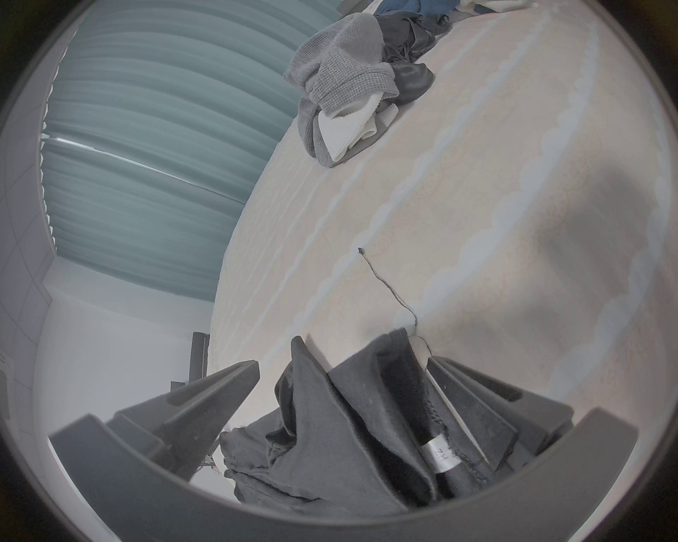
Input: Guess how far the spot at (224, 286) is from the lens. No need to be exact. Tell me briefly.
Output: The z-distance from the camera to the spot at (224, 286) is 851 millimeters.
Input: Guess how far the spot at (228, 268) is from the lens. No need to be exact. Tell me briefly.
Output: The z-distance from the camera to the spot at (228, 268) is 867 millimeters.
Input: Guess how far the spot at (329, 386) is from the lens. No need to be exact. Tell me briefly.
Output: The z-distance from the camera to the spot at (329, 386) is 128 millimeters.
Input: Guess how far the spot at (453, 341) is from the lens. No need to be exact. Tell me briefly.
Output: The z-distance from the camera to the spot at (453, 341) is 86 millimeters.
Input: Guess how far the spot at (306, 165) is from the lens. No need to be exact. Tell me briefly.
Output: The z-distance from the camera to the spot at (306, 165) is 337 millimeters.
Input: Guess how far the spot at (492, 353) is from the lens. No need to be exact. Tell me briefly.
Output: The z-distance from the camera to the spot at (492, 353) is 69 millimeters.
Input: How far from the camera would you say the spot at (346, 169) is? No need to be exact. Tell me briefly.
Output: Relative to the camera, the spot at (346, 169) sits at a depth of 211 millimeters.
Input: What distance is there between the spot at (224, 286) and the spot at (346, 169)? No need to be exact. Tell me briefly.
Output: As the crow flies, the spot at (224, 286) to the spot at (346, 169) is 897 millimeters.
